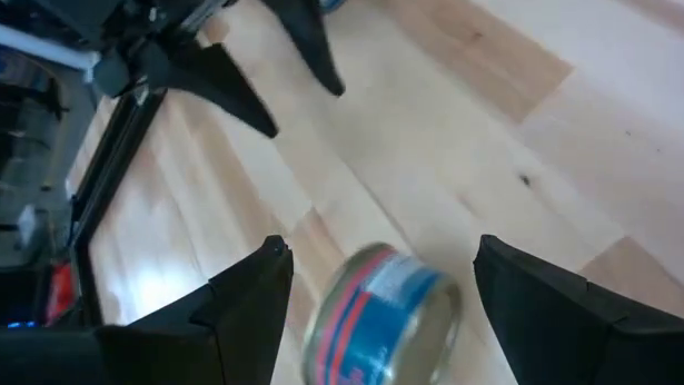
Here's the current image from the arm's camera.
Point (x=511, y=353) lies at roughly 86 mm from the camera.
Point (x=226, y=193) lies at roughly 364 mm from the camera.
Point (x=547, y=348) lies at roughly 72 mm from the camera.
